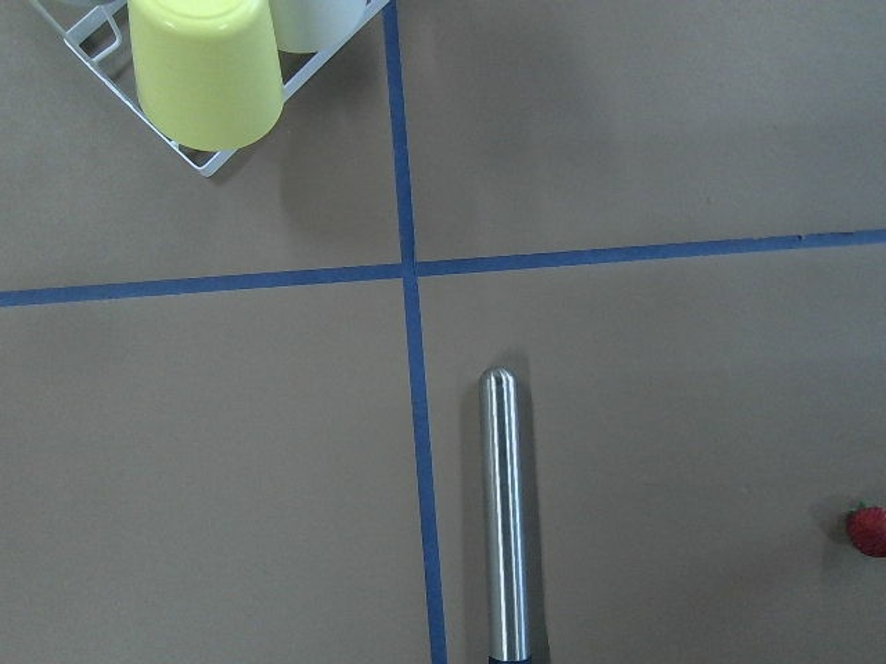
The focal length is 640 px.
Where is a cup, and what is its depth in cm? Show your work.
Location: (204, 54)
Edge pixels: (136, 75), (280, 75)
Size in pixels = 280 - 136 = 144 px
Physical size ≈ 7.0 cm
Distance = focal length * physical size / size in pixels = 640 * 7.0 / 144 = 31.1 cm
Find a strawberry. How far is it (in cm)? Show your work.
Location: (865, 524)
Edge pixels: (865, 506), (865, 554)
Size in pixels = 554 - 506 = 48 px
Physical size ≈ 2.9 cm
Distance = focal length * physical size / size in pixels = 640 * 2.9 / 48 = 38.7 cm
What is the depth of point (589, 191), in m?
0.436
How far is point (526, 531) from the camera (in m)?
0.411
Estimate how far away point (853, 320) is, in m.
0.431
